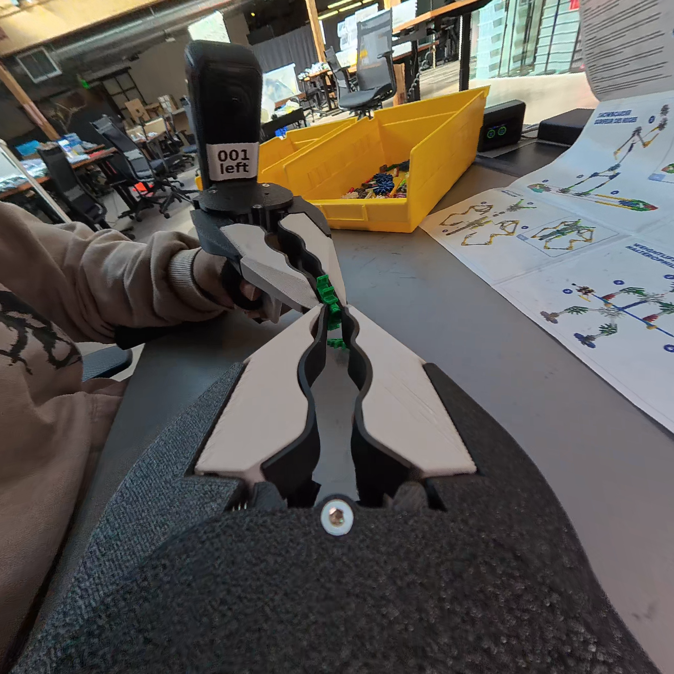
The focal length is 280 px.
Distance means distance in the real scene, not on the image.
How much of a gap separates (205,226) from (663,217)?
0.413 meters

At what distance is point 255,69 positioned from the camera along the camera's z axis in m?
0.175

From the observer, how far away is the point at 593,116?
36.9 cm

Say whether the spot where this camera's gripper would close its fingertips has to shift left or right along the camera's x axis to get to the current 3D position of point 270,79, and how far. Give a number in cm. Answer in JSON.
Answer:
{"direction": "left", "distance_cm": 51.7}

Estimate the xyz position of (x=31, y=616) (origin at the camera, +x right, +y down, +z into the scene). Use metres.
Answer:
(-0.195, 0.178, 0.180)

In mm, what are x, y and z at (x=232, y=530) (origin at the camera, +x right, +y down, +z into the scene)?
(-18, 34, 50)

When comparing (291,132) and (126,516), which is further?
(291,132)

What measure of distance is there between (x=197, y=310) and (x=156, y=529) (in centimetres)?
31.5

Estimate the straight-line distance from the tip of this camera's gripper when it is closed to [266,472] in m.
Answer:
0.101

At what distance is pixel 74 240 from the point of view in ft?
1.070

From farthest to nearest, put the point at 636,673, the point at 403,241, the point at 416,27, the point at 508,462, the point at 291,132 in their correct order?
the point at 416,27
the point at 291,132
the point at 403,241
the point at 508,462
the point at 636,673

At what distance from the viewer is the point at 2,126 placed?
467.3 cm

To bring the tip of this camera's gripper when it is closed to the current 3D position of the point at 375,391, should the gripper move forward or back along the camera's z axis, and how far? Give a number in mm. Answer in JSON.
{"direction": "back", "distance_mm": 68}

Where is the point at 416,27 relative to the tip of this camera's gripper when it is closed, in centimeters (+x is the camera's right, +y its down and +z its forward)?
(73.9, -287.2, 248.8)

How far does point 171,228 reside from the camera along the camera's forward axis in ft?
10.966

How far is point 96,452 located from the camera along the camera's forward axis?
262 mm

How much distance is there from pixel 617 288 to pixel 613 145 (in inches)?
9.50

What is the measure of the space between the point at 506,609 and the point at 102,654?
2.21 inches

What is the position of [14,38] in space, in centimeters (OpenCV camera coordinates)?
(-521.9, -482.2, 457.2)

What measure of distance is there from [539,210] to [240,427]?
0.418 metres

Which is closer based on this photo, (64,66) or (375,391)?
(375,391)

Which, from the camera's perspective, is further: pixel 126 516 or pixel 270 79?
pixel 270 79

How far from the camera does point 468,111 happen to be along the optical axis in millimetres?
401

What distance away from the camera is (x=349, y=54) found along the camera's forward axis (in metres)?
3.563

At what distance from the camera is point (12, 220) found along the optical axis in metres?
0.281

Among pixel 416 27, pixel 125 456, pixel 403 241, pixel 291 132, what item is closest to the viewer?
pixel 125 456

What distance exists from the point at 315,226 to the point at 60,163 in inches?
152.36
